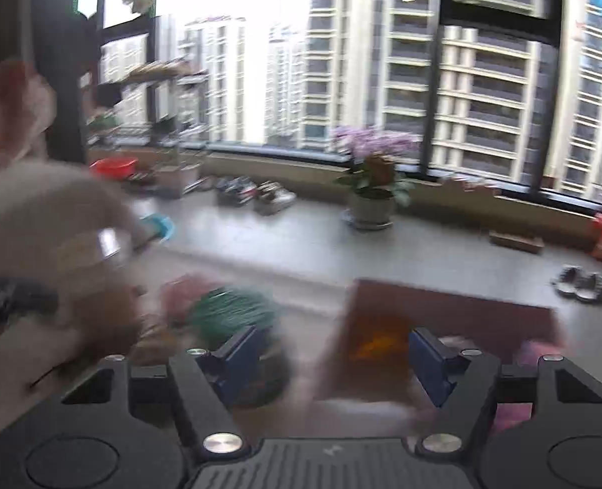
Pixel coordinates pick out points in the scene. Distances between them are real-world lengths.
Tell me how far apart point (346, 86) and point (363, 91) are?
11.4 centimetres

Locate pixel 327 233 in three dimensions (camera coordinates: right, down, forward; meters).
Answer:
(0.136, -0.058, 1.885)

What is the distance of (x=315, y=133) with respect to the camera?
7.632 ft

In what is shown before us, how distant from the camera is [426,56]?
185.0cm

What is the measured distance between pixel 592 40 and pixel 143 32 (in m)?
3.07

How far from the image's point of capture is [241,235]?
184.1 cm

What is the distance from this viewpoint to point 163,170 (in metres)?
2.33

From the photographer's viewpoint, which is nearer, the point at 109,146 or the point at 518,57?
the point at 518,57

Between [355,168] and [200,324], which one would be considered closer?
[200,324]

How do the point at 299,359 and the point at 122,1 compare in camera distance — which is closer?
the point at 299,359

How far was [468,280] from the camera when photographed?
58.40 inches

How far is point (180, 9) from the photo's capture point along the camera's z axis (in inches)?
88.27

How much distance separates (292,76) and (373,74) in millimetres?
525

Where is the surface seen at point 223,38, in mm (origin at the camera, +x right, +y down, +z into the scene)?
(-558, -1410, 2240)

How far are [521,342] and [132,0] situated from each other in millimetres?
3129

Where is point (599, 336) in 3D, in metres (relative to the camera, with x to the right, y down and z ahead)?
(1.167, 0.362, 1.083)

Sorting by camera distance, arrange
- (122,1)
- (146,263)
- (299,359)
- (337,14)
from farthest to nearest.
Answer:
1. (122,1)
2. (337,14)
3. (146,263)
4. (299,359)

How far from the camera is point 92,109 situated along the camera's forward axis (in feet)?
7.61

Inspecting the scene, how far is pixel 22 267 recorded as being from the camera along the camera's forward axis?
1.193ft

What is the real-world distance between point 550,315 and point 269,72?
7.666 ft

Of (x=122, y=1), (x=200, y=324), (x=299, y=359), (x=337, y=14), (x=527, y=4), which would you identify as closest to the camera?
(x=200, y=324)

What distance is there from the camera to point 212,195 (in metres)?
2.36

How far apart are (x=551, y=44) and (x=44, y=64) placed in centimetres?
227.0
